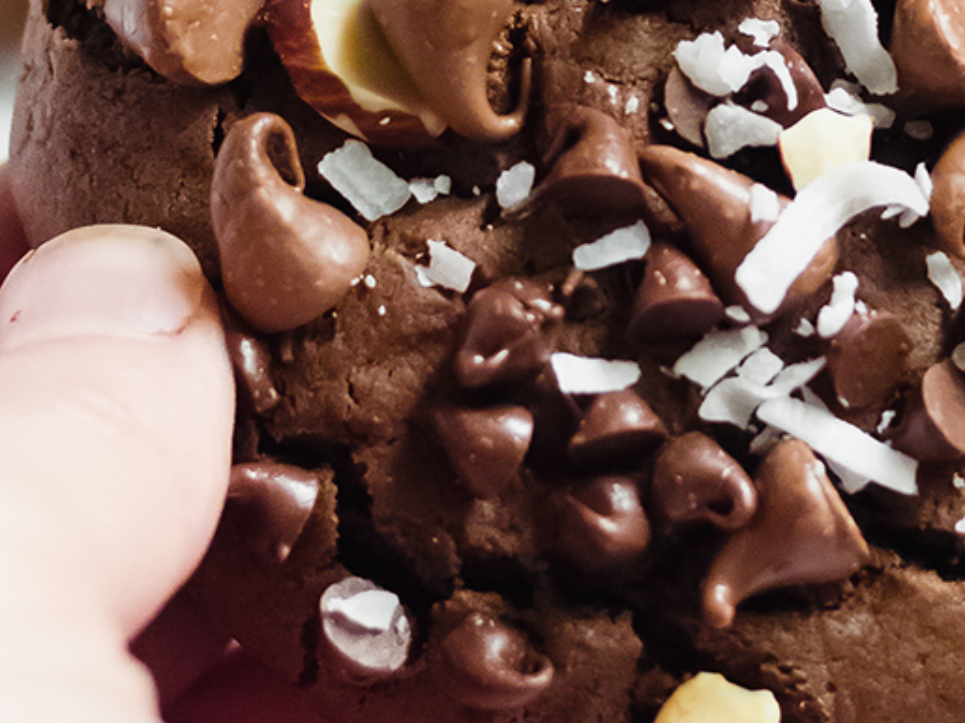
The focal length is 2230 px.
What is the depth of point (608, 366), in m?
0.12
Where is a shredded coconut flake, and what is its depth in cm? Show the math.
Position in the image: (821, 223)
Edges: (739, 285), (902, 171)
Apparent size = sqrt((902 - 739)**2 + (285 - 171)**2) = 199 px
Real size ~ 1.1 cm
Distance = focal length * real size / apparent size = 2230 * 1.1 / 199 = 12.3 cm
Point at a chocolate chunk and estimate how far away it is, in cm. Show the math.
Position in the image: (278, 231)
Edges: (238, 118), (308, 321)
Apparent size = sqrt((308 - 238)**2 + (321 - 118)**2) = 215 px
Real size ~ 1.2 cm
Distance = focal length * real size / apparent size = 2230 * 1.2 / 215 = 12.4 cm
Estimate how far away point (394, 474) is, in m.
0.13
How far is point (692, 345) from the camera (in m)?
0.13
